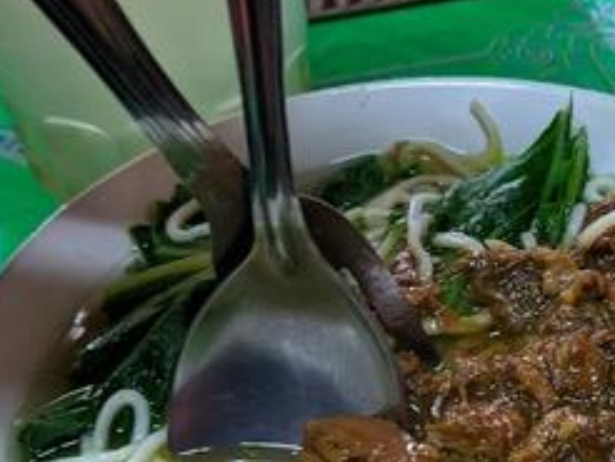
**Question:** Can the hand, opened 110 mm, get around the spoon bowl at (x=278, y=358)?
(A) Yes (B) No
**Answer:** A

